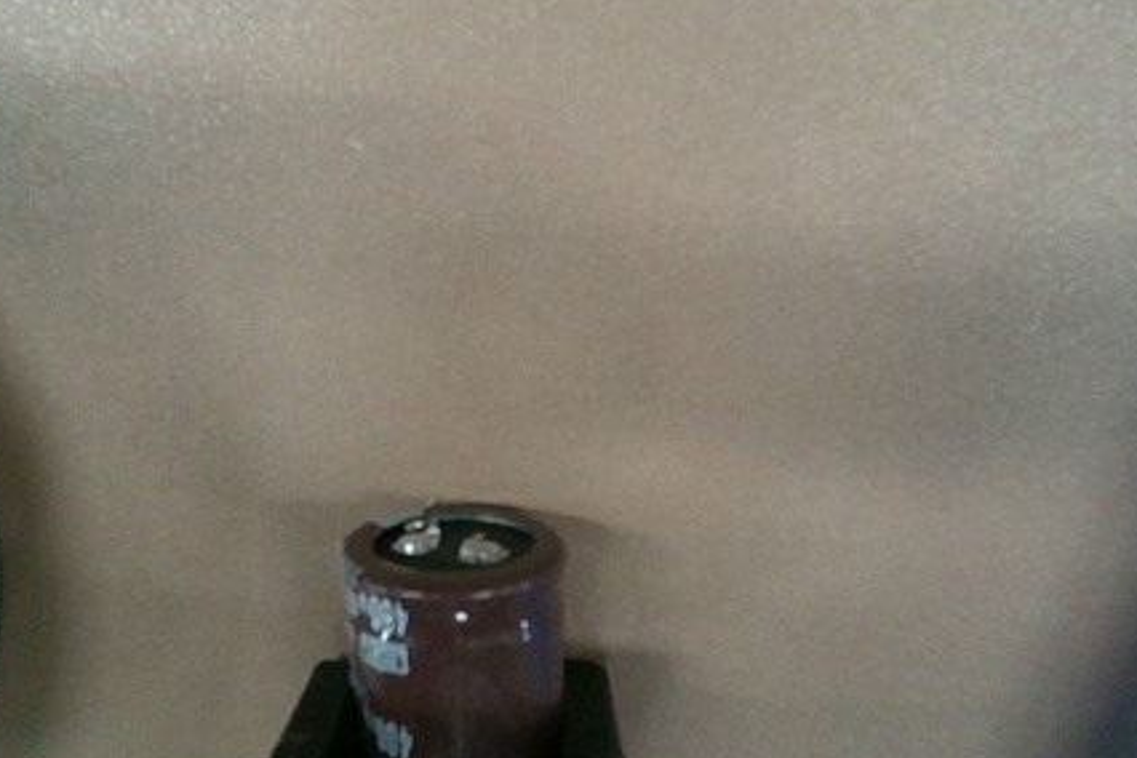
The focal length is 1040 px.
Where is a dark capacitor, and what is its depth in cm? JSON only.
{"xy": [447, 639], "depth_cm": 12.7}
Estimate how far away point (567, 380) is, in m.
0.145
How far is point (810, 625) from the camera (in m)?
0.150
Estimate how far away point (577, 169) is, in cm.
13.9
